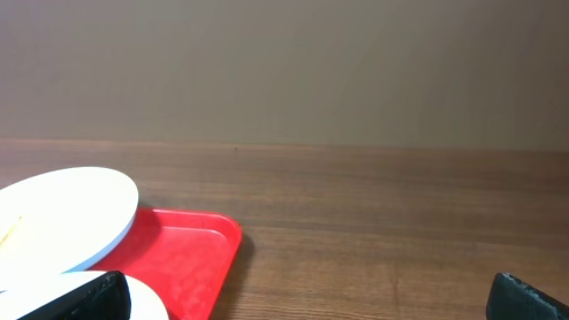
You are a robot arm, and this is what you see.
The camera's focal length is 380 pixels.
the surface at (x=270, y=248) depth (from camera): 39.6 cm
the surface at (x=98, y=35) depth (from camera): 59.6 cm
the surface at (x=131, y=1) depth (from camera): 56.5 cm
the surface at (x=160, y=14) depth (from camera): 56.7 cm
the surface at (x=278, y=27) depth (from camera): 55.3 cm
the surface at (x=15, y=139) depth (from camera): 69.2 cm
